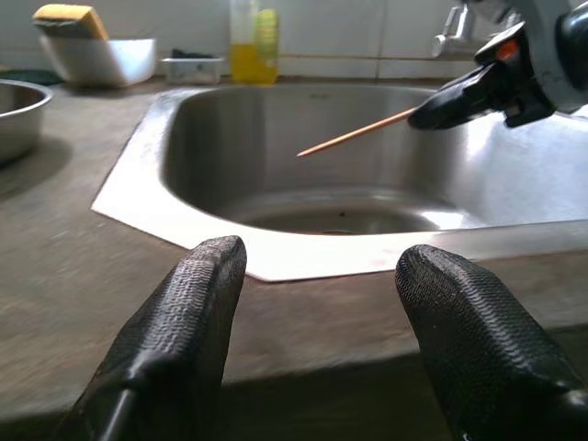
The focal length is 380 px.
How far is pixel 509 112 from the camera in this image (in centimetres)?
25.0

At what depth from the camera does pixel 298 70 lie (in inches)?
24.35

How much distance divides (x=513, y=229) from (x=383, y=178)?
0.47 m

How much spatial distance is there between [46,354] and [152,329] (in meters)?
0.06

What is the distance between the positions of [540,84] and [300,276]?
201mm

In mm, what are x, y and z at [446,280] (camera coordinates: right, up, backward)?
(32, -13, -79)

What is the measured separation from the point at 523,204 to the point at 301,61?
39.7 cm

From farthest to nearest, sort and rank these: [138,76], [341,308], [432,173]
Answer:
[432,173] → [138,76] → [341,308]

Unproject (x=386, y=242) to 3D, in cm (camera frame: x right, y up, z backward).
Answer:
(3.8, -0.9, -15.8)

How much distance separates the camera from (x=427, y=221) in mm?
608

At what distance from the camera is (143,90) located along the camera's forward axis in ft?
1.54

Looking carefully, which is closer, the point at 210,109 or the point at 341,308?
the point at 341,308

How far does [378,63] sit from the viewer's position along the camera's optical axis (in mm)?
645

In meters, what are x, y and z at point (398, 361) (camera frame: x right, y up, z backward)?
(0.029, -0.040, -0.106)

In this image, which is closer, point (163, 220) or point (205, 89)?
point (163, 220)

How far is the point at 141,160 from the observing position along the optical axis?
24.1 cm

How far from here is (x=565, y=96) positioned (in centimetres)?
22.4

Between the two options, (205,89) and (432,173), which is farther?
(432,173)

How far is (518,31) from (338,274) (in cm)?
20.2

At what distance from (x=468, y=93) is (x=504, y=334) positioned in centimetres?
23.1

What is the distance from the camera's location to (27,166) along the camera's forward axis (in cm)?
22.5

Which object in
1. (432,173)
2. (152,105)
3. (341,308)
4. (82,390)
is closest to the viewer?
(82,390)

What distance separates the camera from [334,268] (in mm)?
139
